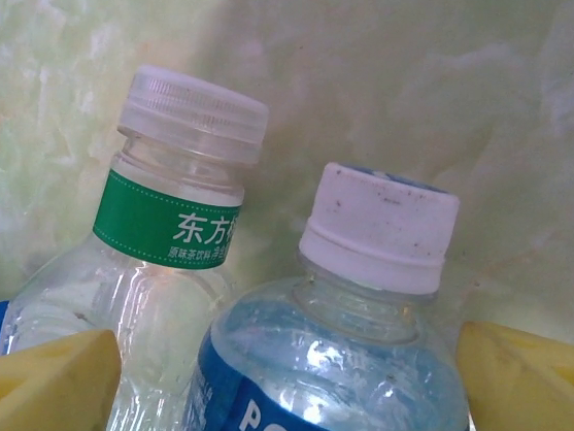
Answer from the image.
(1) In a coordinate system for this image where y increases upward, would the blue-labelled bottle @ (329, 353) get a higher y value than the white cap @ (378, 229)?
Solution: no
(2) If they were matching objects, which would take up more pixels in this wrist-camera shot, the blue-labelled bottle @ (329, 353) or the white-capped bottle @ (147, 278)?
Solution: the blue-labelled bottle
(3) From the camera's perspective, is 'to the left of the blue-labelled bottle @ (329, 353)' a wrong description of where the white-capped bottle @ (147, 278) is?
Solution: no
(4) For a narrow frame that holds only half the photo, right or left, which half should go in so the white-capped bottle @ (147, 278) is included?
Solution: left
(5) If a background remover erased everything farther away than the nearer of the white-capped bottle @ (147, 278) and the blue-labelled bottle @ (329, 353), would the white-capped bottle @ (147, 278) be erased?
Solution: yes
